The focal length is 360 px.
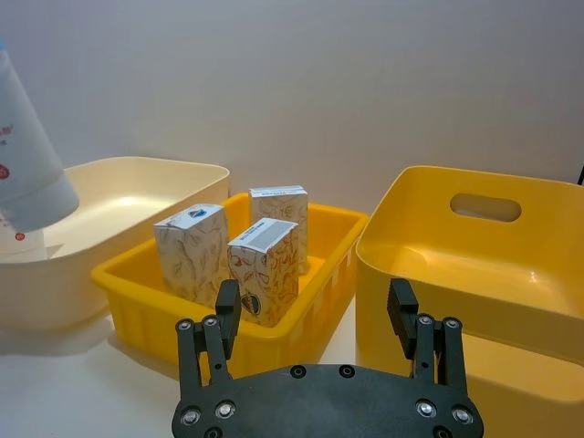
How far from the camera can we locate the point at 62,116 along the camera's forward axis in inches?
27.22

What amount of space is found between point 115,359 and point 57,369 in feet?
0.146

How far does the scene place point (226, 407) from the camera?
0.365ft

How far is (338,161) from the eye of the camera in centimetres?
50.2

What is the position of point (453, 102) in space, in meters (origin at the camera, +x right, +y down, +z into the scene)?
(0.190, -0.138, 0.421)

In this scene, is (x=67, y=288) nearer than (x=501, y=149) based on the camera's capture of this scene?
Yes

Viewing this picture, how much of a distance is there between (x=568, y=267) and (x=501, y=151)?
149 millimetres

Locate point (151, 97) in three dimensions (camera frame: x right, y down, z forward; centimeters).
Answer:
(-23.5, -20.1, 58.9)

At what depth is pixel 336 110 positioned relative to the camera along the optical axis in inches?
18.81

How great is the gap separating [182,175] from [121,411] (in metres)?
0.411

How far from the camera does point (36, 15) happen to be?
2.055 ft

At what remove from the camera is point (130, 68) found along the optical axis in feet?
1.916

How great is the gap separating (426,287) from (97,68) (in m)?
0.657

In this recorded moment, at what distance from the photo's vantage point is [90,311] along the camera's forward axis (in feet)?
1.101

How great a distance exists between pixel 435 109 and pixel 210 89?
0.323 metres

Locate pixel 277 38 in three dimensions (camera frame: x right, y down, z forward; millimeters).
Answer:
(-21, -240, 474)

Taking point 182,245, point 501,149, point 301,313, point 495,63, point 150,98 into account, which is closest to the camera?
point 301,313

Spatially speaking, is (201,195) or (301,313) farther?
(201,195)

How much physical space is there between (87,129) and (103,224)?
0.774 feet

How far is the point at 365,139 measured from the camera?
476 mm

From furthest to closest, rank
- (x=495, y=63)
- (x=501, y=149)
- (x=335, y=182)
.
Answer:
(x=335, y=182), (x=501, y=149), (x=495, y=63)

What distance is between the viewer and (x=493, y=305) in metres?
0.186

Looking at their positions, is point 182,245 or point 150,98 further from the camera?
point 150,98
